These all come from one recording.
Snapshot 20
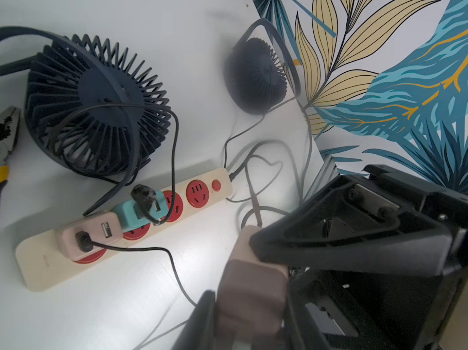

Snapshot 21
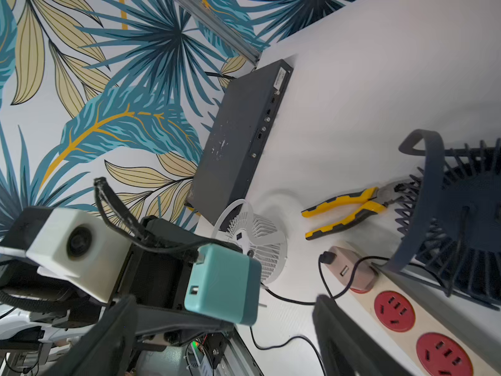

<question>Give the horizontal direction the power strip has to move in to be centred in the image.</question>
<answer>left</answer>
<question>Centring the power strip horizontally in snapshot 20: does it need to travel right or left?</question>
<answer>right</answer>
